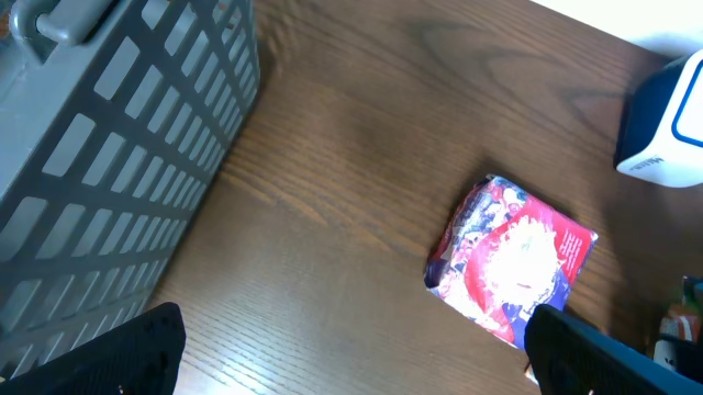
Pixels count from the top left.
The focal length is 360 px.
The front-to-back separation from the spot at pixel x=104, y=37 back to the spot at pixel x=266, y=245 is 0.240 metres.
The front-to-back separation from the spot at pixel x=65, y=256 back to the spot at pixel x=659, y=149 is 0.194 metres.
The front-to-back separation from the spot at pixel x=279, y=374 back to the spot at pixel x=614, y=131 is 0.068 metres.
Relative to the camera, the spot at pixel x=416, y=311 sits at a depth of 0.372 metres.
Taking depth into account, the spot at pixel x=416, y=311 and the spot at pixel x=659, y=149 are 0.299 metres apart.
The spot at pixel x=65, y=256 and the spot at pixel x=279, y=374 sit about 0.246 metres from each other.
